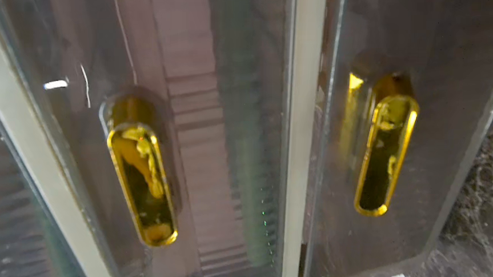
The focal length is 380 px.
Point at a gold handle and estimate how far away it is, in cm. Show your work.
Location: (133, 122)
Opposite edges: (118, 176), (165, 167)
Apparent size = sqrt((165 - 118)^2 + (176 - 167)^2) = 48 px
Real size: about 1.2 cm
Distance from the camera = focal length * real size / apparent size = 380 * 1.2 / 48 = 9.5 cm
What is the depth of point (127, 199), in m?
0.108
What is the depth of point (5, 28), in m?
0.081
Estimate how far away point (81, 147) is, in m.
0.103
